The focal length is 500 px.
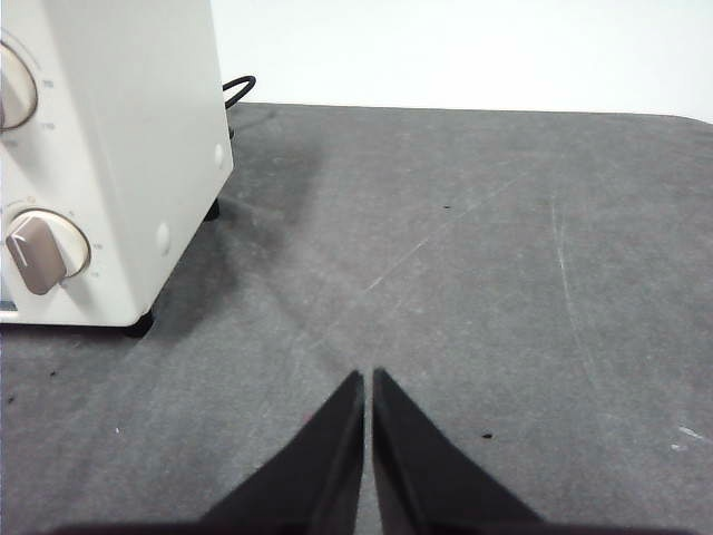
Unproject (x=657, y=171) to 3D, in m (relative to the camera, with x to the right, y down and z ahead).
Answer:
(0.304, -0.099, 0.526)

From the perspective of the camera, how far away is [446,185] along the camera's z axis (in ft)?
1.590

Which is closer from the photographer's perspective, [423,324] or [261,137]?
[423,324]

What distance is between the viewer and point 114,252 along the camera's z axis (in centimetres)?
24.1

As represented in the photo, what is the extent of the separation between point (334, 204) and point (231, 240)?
101 millimetres

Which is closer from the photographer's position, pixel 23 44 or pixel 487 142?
pixel 23 44

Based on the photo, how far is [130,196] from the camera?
24.7 cm

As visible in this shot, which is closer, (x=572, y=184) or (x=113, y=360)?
(x=113, y=360)

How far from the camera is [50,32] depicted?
186 millimetres

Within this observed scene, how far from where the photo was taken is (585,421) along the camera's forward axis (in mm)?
256

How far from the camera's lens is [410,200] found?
457 millimetres

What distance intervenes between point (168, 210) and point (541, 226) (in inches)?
11.54

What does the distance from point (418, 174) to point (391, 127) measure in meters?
0.140

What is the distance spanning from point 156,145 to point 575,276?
288mm

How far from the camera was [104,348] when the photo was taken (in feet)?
0.952

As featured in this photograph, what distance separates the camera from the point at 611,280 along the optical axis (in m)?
0.360

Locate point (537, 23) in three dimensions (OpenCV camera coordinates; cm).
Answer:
(20.9, -29.5, 61.4)
